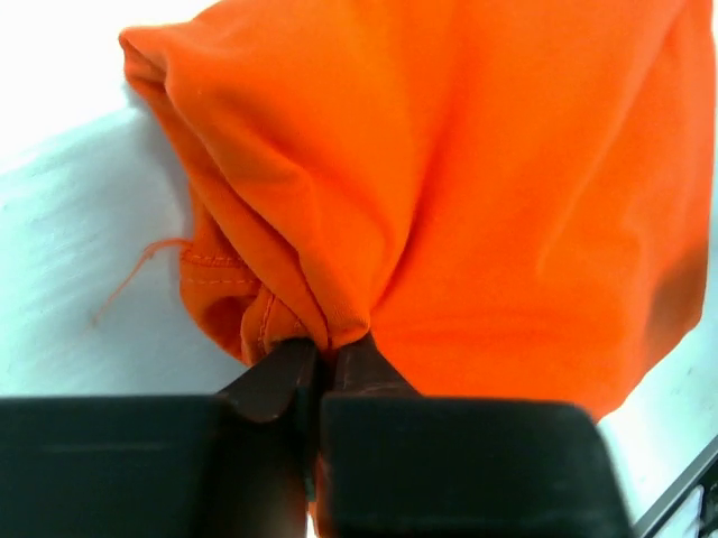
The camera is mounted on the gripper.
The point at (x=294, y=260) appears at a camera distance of 0.11m.
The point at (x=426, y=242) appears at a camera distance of 0.14m.
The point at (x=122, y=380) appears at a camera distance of 0.13m.
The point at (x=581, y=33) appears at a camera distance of 0.17m.
